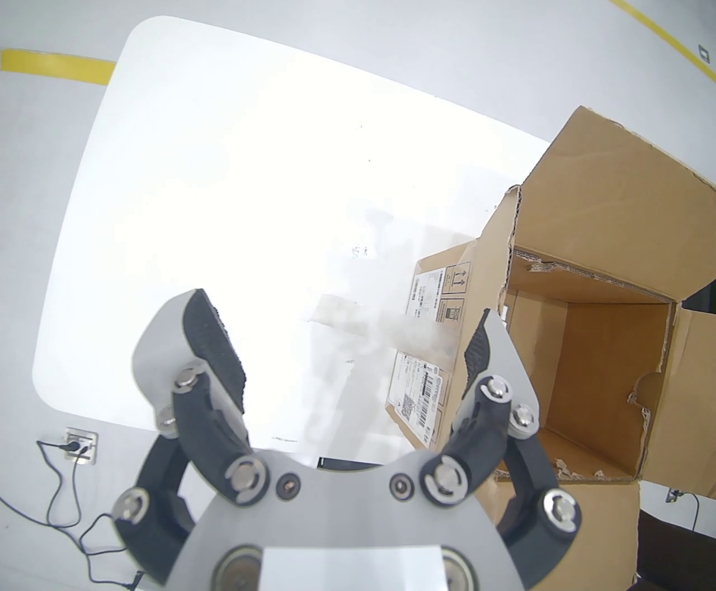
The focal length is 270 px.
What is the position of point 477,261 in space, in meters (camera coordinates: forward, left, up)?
(0.235, -0.116, 0.033)

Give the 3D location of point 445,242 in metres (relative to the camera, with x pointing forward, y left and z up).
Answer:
(0.424, -0.157, 0.089)

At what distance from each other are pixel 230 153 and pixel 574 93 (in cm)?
64.7

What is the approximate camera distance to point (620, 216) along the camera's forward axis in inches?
8.96

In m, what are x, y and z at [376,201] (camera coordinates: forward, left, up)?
(0.407, -0.044, 0.147)

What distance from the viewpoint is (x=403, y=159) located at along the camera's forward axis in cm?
41.4

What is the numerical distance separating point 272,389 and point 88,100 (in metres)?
0.500

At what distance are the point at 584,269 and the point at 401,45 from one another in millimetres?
442

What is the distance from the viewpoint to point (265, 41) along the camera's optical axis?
1.248 feet

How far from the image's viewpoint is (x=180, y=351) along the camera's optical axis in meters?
0.082

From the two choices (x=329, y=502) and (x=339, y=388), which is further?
(x=339, y=388)

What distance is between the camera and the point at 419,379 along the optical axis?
31.8 centimetres

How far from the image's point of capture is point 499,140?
439mm

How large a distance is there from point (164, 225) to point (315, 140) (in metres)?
0.249

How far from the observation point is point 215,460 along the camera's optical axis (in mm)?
62

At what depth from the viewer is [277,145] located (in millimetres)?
383

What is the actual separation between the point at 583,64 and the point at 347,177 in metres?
0.566

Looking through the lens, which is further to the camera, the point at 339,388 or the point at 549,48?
the point at 549,48

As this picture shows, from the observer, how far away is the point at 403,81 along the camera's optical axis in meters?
0.415

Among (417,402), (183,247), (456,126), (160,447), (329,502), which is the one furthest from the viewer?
(456,126)

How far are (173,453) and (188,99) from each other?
47.2cm

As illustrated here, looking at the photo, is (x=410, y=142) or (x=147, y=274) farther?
(x=410, y=142)

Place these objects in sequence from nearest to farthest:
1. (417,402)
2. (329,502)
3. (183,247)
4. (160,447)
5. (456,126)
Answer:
(329,502)
(160,447)
(417,402)
(183,247)
(456,126)
